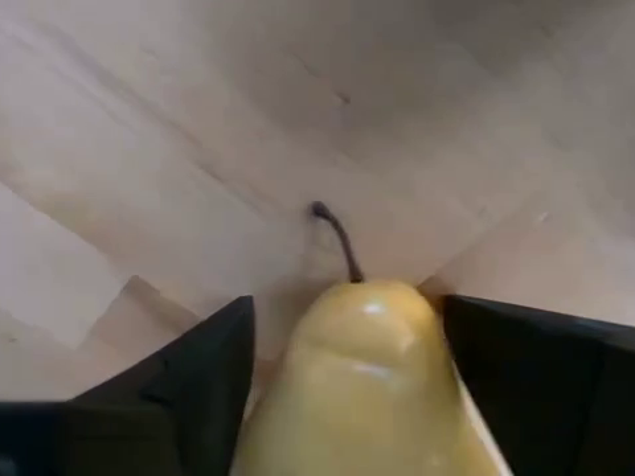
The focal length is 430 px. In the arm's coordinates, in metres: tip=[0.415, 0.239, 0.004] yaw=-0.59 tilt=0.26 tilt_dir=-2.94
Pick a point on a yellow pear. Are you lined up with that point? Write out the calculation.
Yellow pear: at (368, 384)
Spot straight below the gripper: (358, 312)
Error right in the image ≈ 0.004 m
Error up in the image ≈ 0.001 m
Image right, in the arm's axes = (cos(yaw), sin(yaw)) = (cos(-0.59), sin(-0.59)) = (0.831, -0.556)
Image up, in the arm's axes = (-sin(yaw), cos(yaw)) = (0.556, 0.831)
Move = error right × image right + error up × image up = 0.004 × (0.831, -0.556) + 0.001 × (0.556, 0.831) = (0.004, -0.001) m
New position = tip + move = (0.415, 0.239) + (0.004, -0.001) = (0.419, 0.238) m
Length of the move = √(0.004² + (-0.001)²) = 0.004 m
Lined up (within 0.02 m)? 0.004 < 0.02, so yes
